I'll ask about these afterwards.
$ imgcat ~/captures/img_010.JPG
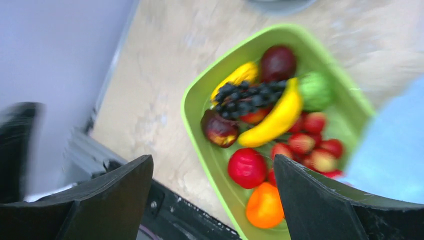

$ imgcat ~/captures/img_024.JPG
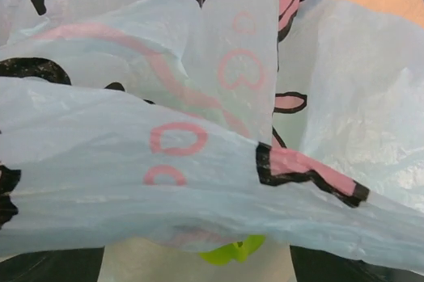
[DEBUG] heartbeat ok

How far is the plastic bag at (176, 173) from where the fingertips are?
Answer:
65 millimeters
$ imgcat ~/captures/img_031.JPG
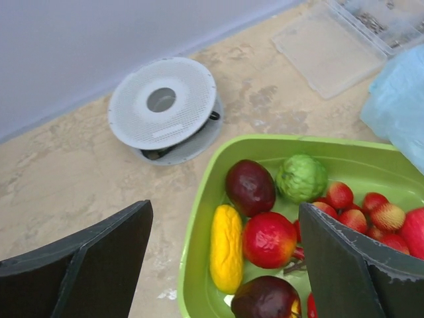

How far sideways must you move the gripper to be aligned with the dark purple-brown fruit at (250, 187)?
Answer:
right: 24 millimeters
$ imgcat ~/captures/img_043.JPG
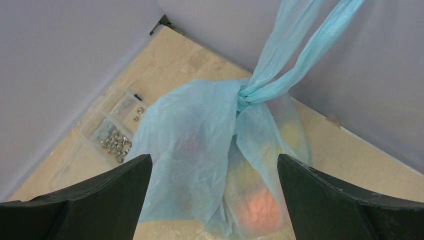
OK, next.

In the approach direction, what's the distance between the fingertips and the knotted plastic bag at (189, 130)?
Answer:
58 millimeters
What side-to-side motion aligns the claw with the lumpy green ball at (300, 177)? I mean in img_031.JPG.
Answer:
right: 93 millimeters
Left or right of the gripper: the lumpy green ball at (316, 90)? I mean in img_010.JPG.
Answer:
right
